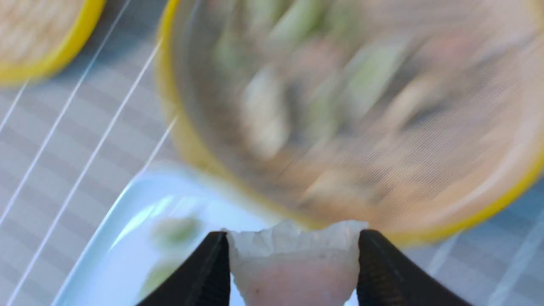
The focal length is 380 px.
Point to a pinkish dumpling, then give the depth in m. 293,272, 0.11 m
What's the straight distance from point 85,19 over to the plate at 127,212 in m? 0.16
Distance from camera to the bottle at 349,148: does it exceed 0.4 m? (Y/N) not visible
